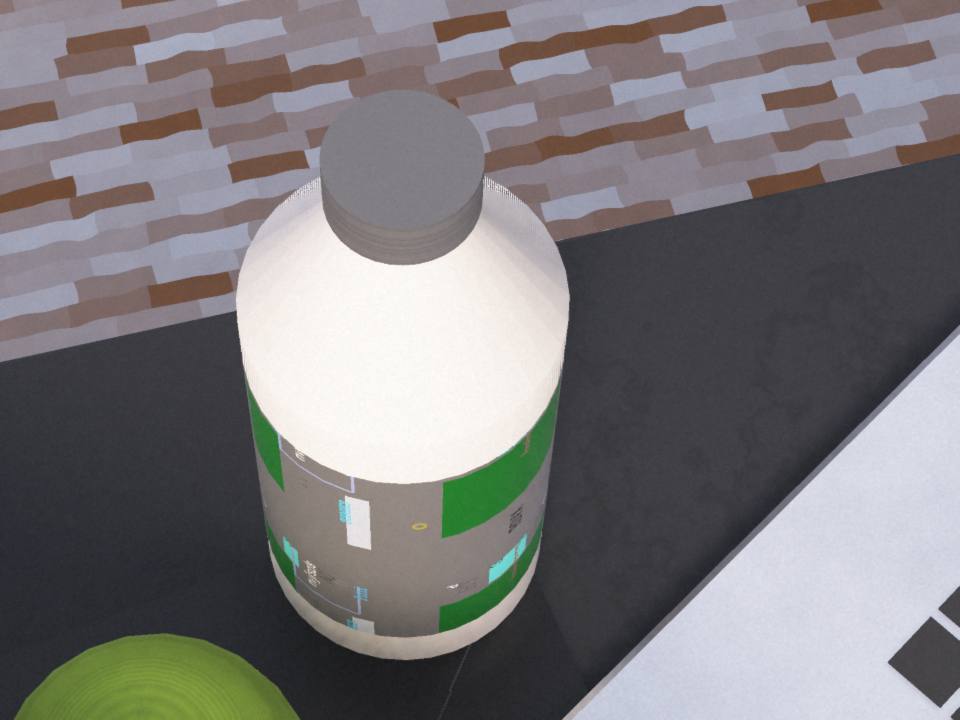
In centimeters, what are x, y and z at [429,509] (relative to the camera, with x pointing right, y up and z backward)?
(-1.0, -3.1, -46.9)

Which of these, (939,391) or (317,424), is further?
(939,391)

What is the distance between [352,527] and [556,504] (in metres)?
0.098

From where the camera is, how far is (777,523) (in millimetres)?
552

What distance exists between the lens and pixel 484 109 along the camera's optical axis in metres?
1.392

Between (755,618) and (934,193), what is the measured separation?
14.1cm

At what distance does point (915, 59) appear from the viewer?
141.8cm

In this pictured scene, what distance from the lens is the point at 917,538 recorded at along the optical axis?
55.1cm

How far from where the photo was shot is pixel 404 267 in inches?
16.60

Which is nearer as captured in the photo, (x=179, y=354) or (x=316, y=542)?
(x=316, y=542)

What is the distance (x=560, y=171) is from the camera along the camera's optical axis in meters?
1.372

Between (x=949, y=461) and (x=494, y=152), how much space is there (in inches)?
32.95

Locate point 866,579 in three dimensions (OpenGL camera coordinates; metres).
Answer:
(0.093, -0.053, -0.545)

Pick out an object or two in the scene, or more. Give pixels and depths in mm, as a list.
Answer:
- bottle (403, 382): 435 mm

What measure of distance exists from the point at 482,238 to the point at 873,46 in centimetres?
103.5

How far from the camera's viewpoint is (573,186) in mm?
1367

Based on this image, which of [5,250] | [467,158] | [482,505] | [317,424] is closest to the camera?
[467,158]

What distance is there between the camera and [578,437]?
0.576m
